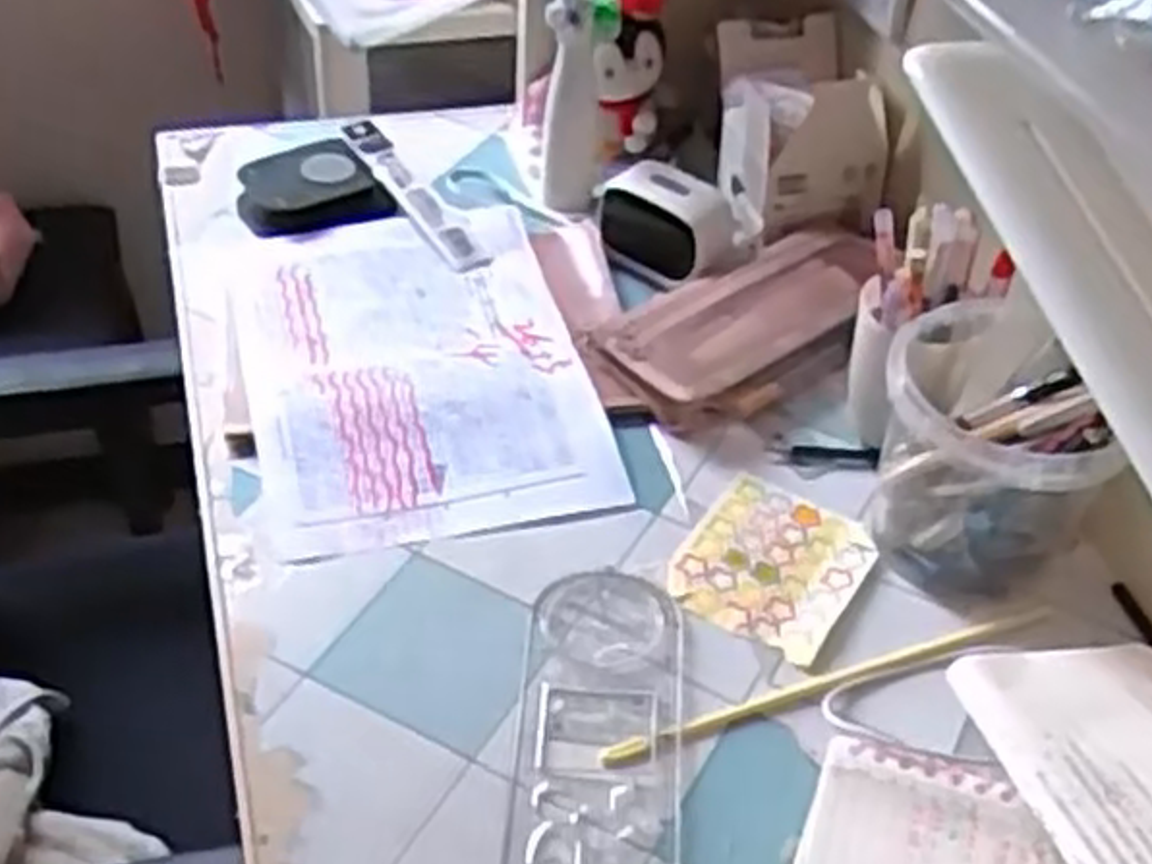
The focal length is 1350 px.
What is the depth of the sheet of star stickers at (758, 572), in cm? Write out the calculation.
Edges: (694, 526), (851, 605)
Actual size ≈ 10.0 cm
Size in the image = √((851 − 694)² + (605 − 526)²) = 176 px
Distance = focal length × actual size / size in the image = 1350 × 10.0 / 176 = 76.7 cm
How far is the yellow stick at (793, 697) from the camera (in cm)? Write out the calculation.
Edges: (598, 762), (1047, 610)
Actual size ≈ 25.0 cm
Size in the image = √((1047 − 598)² + (762 − 610)²) = 474 px
Distance = focal length × actual size / size in the image = 1350 × 25.0 / 474 = 71.2 cm
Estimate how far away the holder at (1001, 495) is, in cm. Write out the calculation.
Edges: (987, 299), (987, 599)
Actual size ≈ 16.7 cm
Size in the image = 599 − 299 = 300 px
Distance = focal length × actual size / size in the image = 1350 × 16.7 / 300 = 75.2 cm
